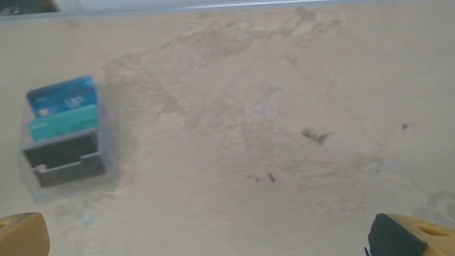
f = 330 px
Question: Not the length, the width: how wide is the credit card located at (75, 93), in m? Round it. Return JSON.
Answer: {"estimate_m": 0.04}

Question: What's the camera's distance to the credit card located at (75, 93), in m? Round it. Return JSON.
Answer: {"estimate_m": 0.42}

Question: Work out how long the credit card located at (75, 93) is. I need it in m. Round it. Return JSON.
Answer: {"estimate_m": 0.09}

